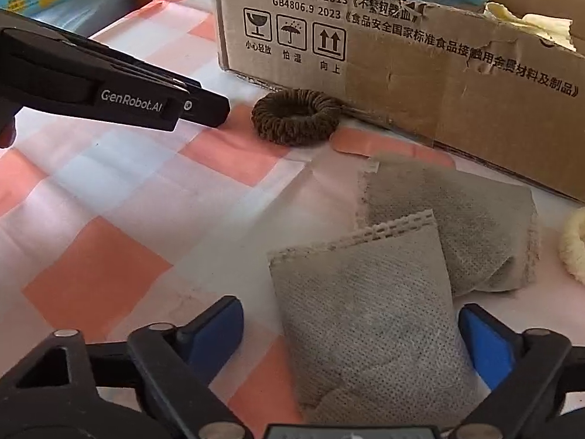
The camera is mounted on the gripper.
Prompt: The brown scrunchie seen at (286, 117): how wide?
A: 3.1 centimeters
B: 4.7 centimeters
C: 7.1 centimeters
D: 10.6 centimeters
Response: B

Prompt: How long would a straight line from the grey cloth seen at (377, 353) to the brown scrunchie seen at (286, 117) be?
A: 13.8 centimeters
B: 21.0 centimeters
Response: A

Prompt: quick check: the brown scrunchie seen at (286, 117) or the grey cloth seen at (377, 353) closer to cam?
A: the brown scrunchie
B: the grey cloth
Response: B

